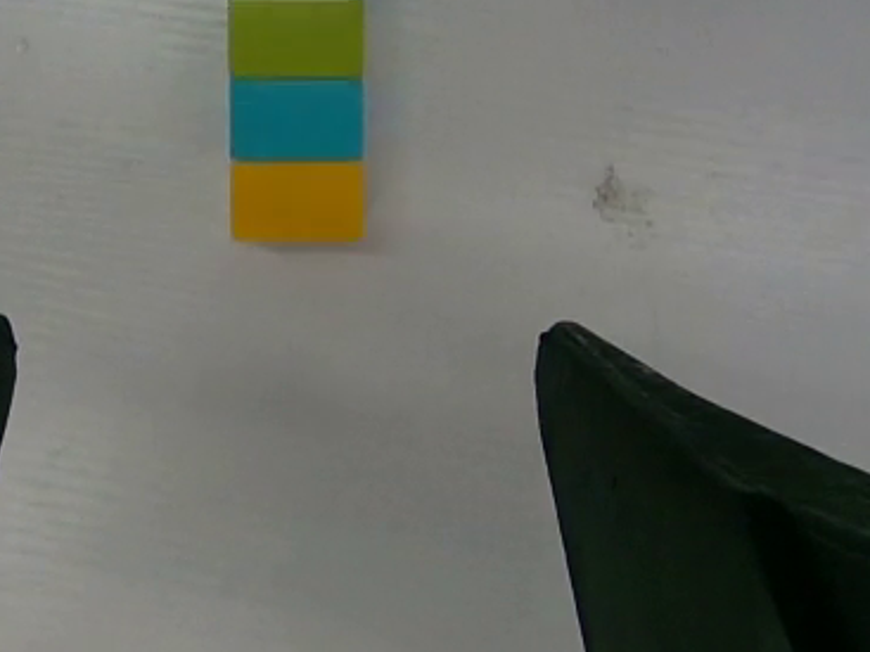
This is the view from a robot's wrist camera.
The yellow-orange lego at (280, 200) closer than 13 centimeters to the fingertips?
yes
